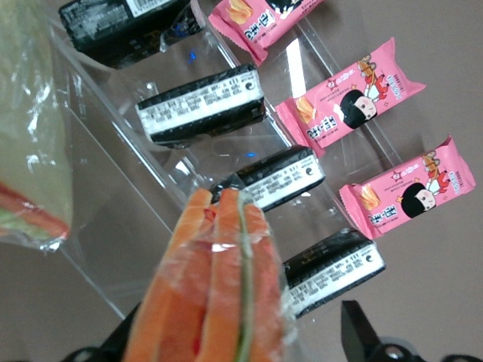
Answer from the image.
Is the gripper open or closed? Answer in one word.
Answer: Open
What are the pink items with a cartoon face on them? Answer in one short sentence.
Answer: They are small wrapped snack packets.
The point at pixel [214, 303] closer than 0.03m to the fingertips?
Answer: No
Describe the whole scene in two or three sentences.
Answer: Several small pink and black snack packets lie on and around a clear plastic divided container on a grey-brown surface. A clear bag of orange, stick-shaped pieces is in front near the bottom, and another clear bag with pale green contents is at the left edge. Black gripper parts show along the bottom of the photo.
